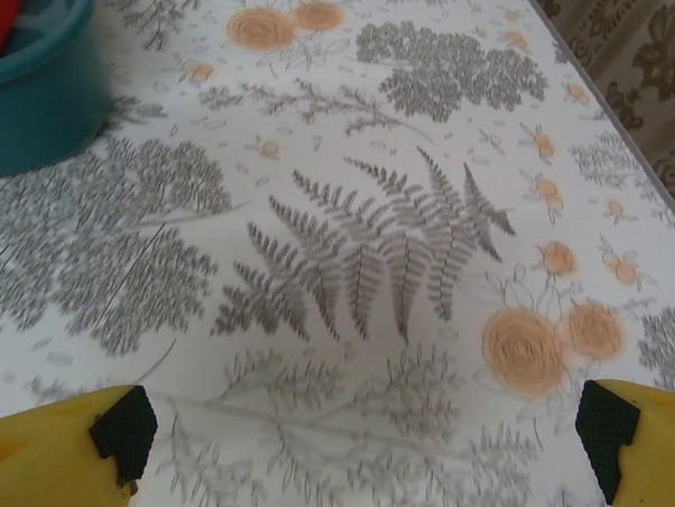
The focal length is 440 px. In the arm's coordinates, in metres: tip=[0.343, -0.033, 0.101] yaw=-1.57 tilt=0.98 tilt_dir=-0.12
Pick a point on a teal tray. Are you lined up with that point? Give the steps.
Teal tray: pixel (56, 100)
Spot straight below the gripper: (328, 444)
Offset right in the picture ≈ -0.117 m
Offset up in the picture ≈ 0.123 m
Picture right, in the arm's axes = (cos(yaw), sin(yaw)) = (cos(-1.57), sin(-1.57)) = (0.001, -1.000)
Picture up, in the arm's axes = (-sin(yaw), cos(yaw)) = (1.000, 0.001)
Move = offset right × picture right + offset up × picture up = -0.117 × (0.001, -1.000) + 0.123 × (1.000, 0.001) = (0.123, 0.117) m
New position = tip + move = (0.343, -0.033) + (0.123, 0.117) = (0.466, 0.084) m
Distance to move = √(0.123² + 0.117²) = 0.170 m
Lined up (within 0.02 m)? 0.170 ≥ 0.02, so no
